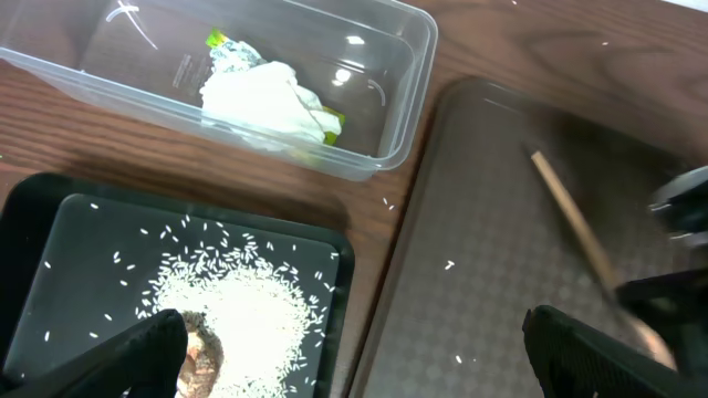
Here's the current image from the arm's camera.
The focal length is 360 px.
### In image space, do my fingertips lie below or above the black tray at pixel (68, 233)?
Below.

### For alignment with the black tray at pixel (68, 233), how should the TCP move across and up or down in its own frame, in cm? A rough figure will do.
Left: 25 centimeters and down: 9 centimeters.

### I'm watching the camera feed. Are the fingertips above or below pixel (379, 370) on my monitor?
Above.

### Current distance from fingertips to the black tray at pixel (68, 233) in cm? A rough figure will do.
About 33 centimeters.

